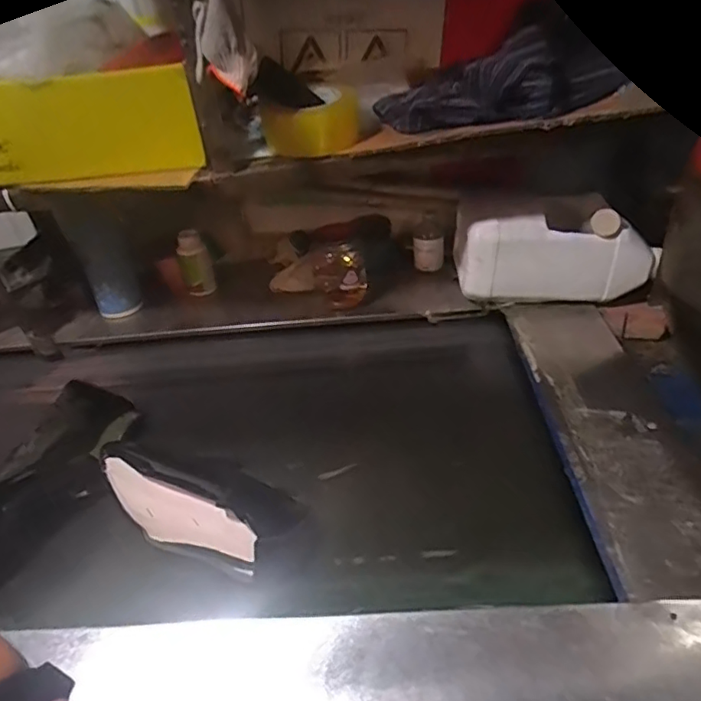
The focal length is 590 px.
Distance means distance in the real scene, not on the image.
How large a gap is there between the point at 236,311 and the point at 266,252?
0.140 m

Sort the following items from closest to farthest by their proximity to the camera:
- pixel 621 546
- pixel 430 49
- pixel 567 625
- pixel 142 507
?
pixel 567 625, pixel 621 546, pixel 142 507, pixel 430 49

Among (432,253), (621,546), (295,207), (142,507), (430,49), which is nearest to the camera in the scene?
(621,546)

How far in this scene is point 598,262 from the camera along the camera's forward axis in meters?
0.846

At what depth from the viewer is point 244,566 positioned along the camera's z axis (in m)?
0.569

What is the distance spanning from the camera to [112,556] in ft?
2.105

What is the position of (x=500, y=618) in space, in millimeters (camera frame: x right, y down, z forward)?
(124, 223, 487)

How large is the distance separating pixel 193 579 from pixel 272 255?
0.636 metres

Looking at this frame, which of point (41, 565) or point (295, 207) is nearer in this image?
point (41, 565)

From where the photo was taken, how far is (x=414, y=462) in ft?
2.289

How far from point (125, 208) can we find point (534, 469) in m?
0.635

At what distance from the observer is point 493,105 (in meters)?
0.729

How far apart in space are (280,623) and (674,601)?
1.088ft

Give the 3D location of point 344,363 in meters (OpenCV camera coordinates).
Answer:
(-0.009, 0.020, 0.886)

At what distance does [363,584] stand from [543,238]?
0.539 m

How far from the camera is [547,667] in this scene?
0.460 m

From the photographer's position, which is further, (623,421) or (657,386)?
(657,386)

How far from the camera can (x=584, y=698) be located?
0.443m

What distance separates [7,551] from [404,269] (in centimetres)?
74.8

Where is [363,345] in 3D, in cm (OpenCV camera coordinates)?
(2.0, -0.8, 90.7)

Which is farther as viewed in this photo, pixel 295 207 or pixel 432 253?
pixel 295 207

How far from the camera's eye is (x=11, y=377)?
0.892 m

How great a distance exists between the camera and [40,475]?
677 mm
